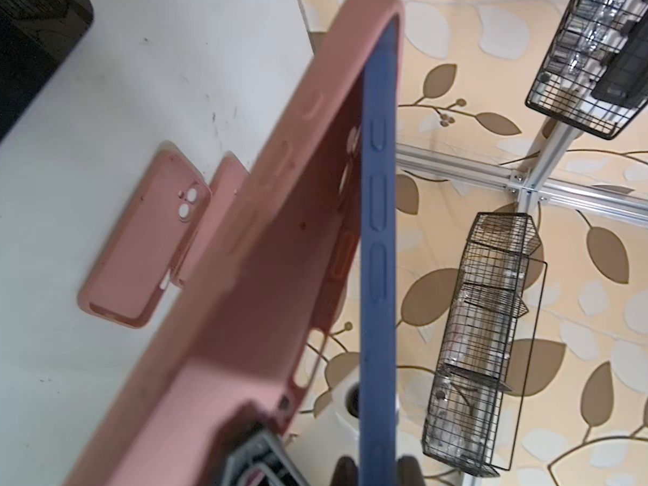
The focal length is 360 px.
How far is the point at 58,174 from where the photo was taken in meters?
0.282

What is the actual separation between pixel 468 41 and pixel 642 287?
1.737 feet

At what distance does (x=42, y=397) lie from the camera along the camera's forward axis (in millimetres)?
302

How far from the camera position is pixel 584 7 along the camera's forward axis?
9.73 inches

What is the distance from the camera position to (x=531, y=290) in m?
0.627

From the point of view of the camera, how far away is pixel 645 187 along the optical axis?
583 mm

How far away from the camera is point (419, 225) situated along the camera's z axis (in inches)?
29.00

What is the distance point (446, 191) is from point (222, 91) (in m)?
0.497

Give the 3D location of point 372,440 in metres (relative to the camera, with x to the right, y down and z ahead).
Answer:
(0.010, 0.037, 0.069)

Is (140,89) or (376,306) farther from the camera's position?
(140,89)

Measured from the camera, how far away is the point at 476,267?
625 millimetres

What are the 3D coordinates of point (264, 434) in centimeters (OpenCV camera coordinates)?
(-1.9, 5.8, 11.6)

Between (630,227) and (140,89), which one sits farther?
(630,227)

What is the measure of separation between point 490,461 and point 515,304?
0.251 m

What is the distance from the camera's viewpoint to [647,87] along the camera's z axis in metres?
0.262

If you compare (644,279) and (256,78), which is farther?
(644,279)

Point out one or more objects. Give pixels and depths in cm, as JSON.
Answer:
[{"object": "blue phone", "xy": [378, 231], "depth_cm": 7.6}]

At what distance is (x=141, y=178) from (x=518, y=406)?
0.629 metres
